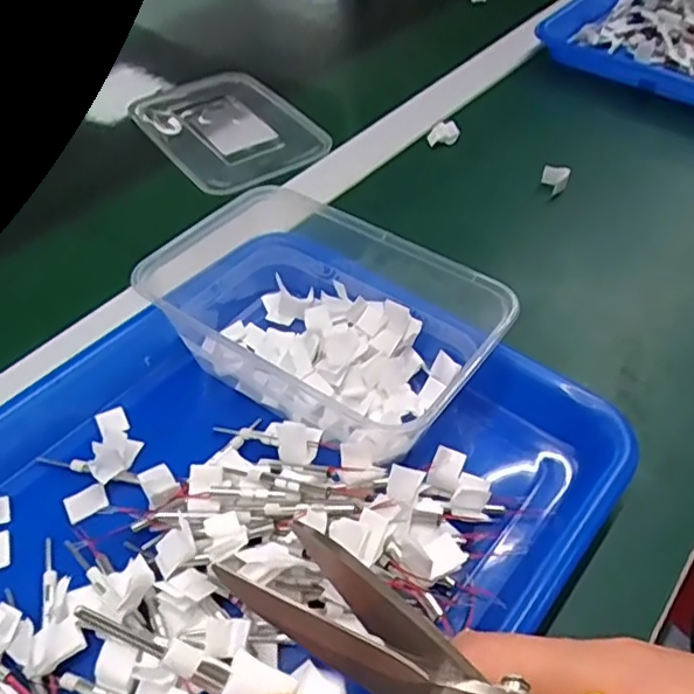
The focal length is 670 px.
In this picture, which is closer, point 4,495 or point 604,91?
point 4,495

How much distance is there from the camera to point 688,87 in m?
0.55

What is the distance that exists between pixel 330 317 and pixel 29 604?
194mm

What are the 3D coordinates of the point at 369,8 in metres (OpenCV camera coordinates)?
(0.038, -0.567, 1.118)

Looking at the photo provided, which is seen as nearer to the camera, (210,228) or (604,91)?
(210,228)

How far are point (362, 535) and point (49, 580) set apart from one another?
13.7cm

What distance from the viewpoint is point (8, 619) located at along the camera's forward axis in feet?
0.85

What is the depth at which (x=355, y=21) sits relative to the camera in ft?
3.72

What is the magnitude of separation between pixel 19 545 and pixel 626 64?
1.891ft

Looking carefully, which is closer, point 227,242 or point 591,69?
point 227,242

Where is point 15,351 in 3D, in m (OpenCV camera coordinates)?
(-0.241, 0.003, 0.486)

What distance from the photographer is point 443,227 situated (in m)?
0.52

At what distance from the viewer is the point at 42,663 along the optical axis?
0.25m

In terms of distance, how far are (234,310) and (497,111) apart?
0.28 meters

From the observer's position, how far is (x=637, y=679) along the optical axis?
16.8 cm

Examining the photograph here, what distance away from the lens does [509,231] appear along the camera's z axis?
1.637 ft

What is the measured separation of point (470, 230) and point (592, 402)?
218 mm

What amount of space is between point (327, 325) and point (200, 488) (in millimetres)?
114

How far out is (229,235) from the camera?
36.1 cm

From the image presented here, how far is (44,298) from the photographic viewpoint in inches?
19.25

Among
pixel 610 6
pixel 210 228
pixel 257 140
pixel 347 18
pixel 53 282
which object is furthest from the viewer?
pixel 347 18

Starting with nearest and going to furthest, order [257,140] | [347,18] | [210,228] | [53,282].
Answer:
[210,228] → [53,282] → [257,140] → [347,18]

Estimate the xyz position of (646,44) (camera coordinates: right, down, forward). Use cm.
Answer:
(26.8, -27.0, 59.7)
